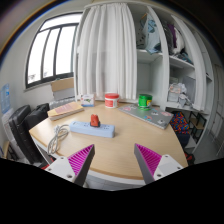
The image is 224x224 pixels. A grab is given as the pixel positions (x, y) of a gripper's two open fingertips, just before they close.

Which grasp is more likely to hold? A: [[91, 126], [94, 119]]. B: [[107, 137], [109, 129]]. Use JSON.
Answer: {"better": "A", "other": "off_balance"}

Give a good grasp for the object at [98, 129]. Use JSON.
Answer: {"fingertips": [[89, 121], [101, 123]]}

